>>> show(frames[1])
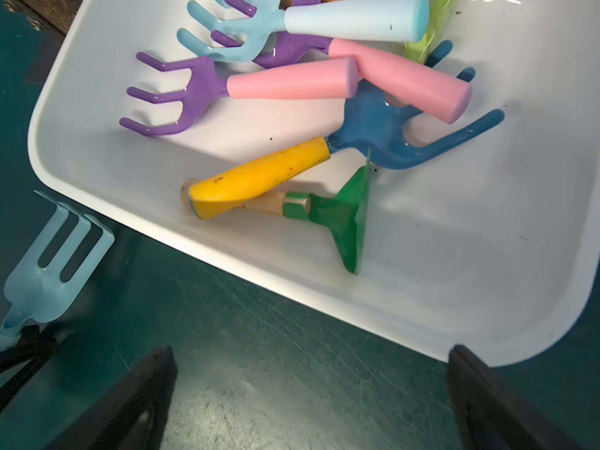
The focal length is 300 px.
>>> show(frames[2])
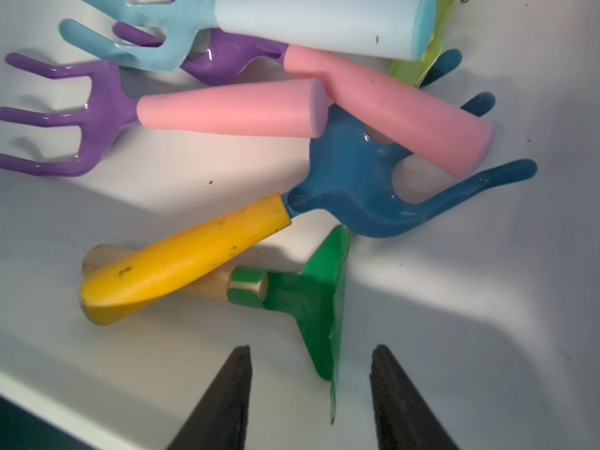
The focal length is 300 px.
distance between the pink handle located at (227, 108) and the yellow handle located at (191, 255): 2.5 inches
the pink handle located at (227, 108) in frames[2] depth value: 5.3 inches
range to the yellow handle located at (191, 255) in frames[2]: 5.2 inches
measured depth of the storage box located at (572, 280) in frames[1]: 5.0 inches
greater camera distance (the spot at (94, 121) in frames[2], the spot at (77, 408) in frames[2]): the spot at (94, 121) in frames[2]
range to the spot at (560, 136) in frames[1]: 6.4 inches
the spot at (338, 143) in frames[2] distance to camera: 5.6 inches
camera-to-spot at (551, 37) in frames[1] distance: 7.3 inches
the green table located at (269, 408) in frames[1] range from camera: 8.6 inches
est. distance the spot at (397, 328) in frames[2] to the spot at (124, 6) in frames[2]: 9.0 inches
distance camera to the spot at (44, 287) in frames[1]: 9.9 inches
